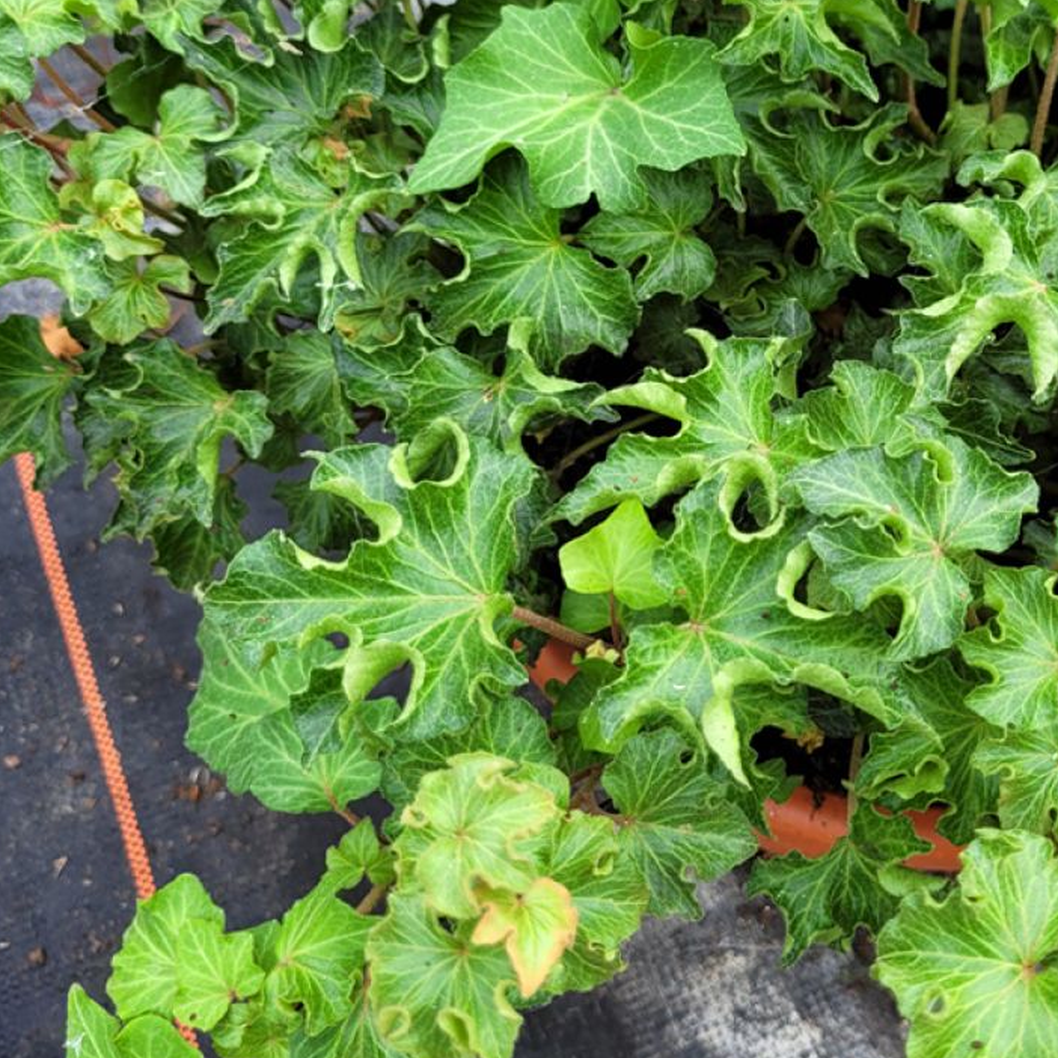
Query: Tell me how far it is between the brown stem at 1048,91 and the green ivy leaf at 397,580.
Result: Around 18.6 cm.
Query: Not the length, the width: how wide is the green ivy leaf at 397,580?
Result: Approximately 6.5 cm.
